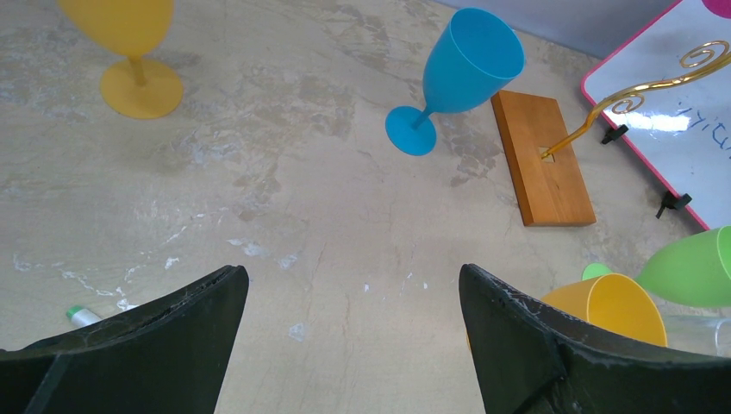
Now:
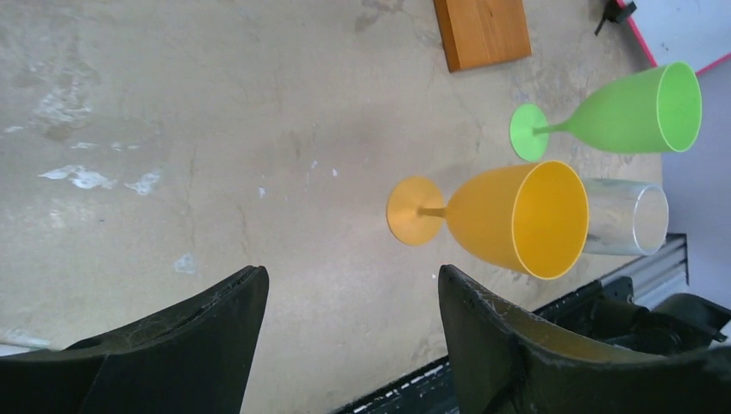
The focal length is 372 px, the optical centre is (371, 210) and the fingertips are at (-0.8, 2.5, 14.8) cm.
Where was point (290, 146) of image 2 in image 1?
[394, 257]
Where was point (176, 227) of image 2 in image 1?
[298, 299]
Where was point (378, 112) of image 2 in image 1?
[464, 246]
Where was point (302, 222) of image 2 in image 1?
[393, 321]
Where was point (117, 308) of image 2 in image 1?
[239, 353]
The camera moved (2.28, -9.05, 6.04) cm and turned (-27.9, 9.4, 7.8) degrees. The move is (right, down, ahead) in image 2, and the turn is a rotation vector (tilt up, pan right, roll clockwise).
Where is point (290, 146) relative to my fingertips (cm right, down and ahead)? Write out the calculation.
Same point in image 1: (394, 257)
Lens distortion: small
Corrected for the turn = (394, 257) rotated by (27.9, -9.4, -7.8) degrees = (325, 70)
Shift in y = 70 − 146 = -76 px
Pixels from centre = 70 − 210 = -140 px
Depth = (focal length × move down − pixels from centre × move ahead) / shift = (372 × (-9.05) − (-140) × 6.04) / (-76) = (-3366.6 − (-845.6)) / (-76) = -2521 / (-76) = 33.2 cm
Right of the camera = (x − centre x) × depth / focal length = (290 − 371) × 33.2 / 372 = -7.2 cm
Down from the camera = (y − centre y) × depth / focal length = (146 − 210) × 33.2 / 372 = -5.7 cm
From the fingertips = (right, down, depth) − fingertips = (-7.2, -5.7, 33.2) − (-0.8, 2.5, 14.8) = (-6.4, -8.2, 18.4) cm
Between the fingers? no
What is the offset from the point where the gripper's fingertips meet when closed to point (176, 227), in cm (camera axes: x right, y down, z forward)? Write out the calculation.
Same point in image 1: (298, 299)
Lens distortion: small
Corrected for the turn = (298, 299) rotated by (27.9, -9.4, -7.8) degrees = (232, 128)
Shift in y = 128 − 227 = -99 px
Pixels from centre = 128 − 210 = -82 px
Depth = (focal length × move down − pixels from centre × move ahead) / shift = (372 × (-9.05) − (-82) × 6.04) / (-99) = (-3366.6 − (-495.28)) / (-99) = -2871.32 / (-99) = 29.0 cm
Right of the camera = (x − centre x) × depth / focal length = (176 − 371) × 29.0 / 372 = -15.2 cm
Down from the camera = (y − centre y) × depth / focal length = (227 − 210) × 29.0 / 372 = 1.3 cm
From the fingertips = (right, down, depth) − fingertips = (-15.2, 1.3, 29.0) − (-0.8, 2.5, 14.8) = (-14.4, -1.2, 14.2) cm
Between the fingers? no
